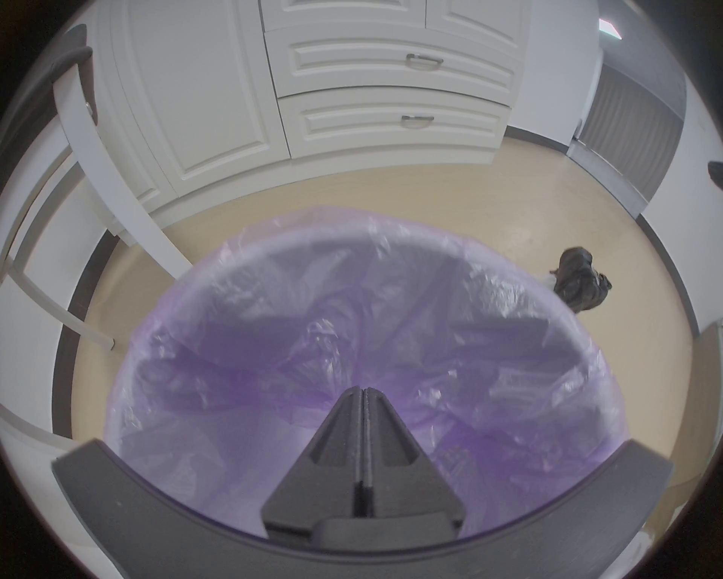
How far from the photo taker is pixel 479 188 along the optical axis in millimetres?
541

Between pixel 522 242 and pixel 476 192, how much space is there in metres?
0.231

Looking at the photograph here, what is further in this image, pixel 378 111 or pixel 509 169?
pixel 509 169

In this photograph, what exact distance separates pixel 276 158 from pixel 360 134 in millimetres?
261

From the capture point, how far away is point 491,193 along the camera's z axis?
527 mm

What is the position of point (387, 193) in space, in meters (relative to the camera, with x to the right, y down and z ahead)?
(0.075, -0.275, 0.517)

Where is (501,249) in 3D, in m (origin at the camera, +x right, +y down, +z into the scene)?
(0.334, -0.098, 0.397)

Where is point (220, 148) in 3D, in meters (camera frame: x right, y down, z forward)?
(-0.398, -0.404, 0.400)

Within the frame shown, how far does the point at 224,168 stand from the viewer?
453mm

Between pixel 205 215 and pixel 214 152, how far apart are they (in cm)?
21.9

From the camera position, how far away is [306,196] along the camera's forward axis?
0.526 m

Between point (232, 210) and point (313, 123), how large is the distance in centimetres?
35.7

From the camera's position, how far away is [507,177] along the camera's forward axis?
0.607 meters

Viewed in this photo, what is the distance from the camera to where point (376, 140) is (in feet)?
1.688

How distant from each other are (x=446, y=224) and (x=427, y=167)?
0.331 meters

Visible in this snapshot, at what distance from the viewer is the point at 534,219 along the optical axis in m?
0.465

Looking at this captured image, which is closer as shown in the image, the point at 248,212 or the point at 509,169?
the point at 248,212

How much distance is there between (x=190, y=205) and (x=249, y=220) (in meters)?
0.293

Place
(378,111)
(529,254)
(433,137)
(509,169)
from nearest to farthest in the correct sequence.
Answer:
(529,254)
(378,111)
(433,137)
(509,169)

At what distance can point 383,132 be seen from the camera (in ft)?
1.627

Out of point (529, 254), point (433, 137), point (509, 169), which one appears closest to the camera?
point (529, 254)

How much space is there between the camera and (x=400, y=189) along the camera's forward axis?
1.732ft

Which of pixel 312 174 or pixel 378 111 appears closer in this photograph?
pixel 378 111
